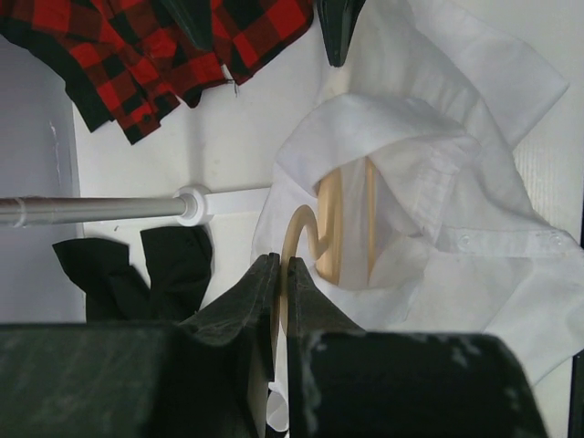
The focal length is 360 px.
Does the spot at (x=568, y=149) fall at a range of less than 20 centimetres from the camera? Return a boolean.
False
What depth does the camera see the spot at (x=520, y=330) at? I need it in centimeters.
37.1
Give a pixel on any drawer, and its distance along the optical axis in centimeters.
Drawer not visible
